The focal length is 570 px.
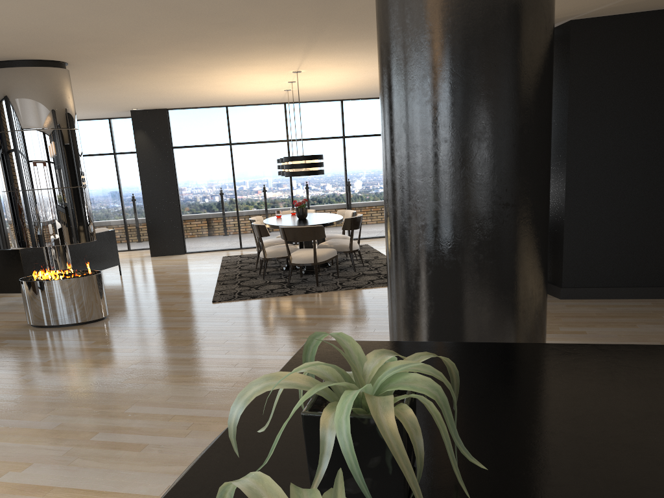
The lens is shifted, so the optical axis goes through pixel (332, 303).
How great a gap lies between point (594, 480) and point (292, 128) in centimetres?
1092

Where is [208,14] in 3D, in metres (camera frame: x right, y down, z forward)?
(-0.96, -2.24, 4.44)

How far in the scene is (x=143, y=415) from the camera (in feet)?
12.6

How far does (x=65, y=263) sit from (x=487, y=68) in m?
5.40

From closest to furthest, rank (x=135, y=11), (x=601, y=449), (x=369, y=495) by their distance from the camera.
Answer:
(x=369, y=495) → (x=601, y=449) → (x=135, y=11)

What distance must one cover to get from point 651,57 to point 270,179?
23.7 ft

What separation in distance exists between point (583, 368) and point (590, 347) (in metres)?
0.16

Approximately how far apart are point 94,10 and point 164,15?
0.50 m

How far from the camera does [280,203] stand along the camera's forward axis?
11384 millimetres

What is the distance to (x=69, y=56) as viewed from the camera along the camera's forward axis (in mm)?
5598

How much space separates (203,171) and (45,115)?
533cm

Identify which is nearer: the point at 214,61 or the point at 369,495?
the point at 369,495

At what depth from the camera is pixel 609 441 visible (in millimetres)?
977

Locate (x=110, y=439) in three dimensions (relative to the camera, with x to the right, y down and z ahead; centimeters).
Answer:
(-136, 83, 352)

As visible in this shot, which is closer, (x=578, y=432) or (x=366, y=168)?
(x=578, y=432)

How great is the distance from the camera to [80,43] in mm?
5095

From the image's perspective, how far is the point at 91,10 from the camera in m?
4.12

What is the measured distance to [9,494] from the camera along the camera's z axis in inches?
117

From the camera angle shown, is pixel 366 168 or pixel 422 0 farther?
pixel 366 168

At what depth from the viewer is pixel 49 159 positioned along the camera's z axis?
587 centimetres

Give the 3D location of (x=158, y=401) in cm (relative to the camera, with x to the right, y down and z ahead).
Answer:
(-123, 69, 405)

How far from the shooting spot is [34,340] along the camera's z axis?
5847mm

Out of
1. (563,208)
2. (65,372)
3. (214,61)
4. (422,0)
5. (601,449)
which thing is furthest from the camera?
(214,61)
